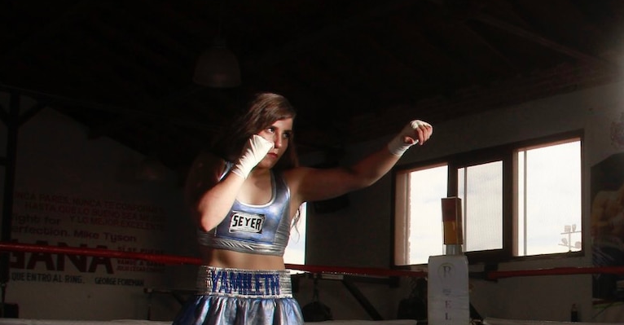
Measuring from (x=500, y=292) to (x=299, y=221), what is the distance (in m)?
4.75

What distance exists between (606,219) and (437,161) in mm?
1798

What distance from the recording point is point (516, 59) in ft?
21.0

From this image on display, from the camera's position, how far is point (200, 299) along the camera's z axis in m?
1.69

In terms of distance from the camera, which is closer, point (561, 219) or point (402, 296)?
point (561, 219)

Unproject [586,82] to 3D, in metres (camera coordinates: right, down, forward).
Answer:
(2.10, -0.61, 6.09)

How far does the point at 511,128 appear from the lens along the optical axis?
21.6 ft

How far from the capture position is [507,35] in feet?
20.1

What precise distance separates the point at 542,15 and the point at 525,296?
2.19 m

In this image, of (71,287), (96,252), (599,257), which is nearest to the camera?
(96,252)

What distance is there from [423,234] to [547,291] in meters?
1.43

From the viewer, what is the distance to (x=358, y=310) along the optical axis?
7668 millimetres

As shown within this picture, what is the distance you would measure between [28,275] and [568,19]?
6706 mm

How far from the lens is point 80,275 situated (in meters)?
9.64

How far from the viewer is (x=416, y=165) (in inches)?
292

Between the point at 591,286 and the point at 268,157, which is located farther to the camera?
the point at 591,286

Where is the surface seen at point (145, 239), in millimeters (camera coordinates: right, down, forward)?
(-2134, 981, 10180)

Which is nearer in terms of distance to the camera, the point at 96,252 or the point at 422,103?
the point at 96,252

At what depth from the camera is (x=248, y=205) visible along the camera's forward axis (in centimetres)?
173

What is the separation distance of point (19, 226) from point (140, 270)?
5.37ft

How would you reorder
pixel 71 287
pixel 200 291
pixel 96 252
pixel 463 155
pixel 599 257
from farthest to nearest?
pixel 71 287, pixel 463 155, pixel 599 257, pixel 96 252, pixel 200 291

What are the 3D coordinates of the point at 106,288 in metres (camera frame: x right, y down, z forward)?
(-2.54, 1.56, 9.80)

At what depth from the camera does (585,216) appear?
19.4ft
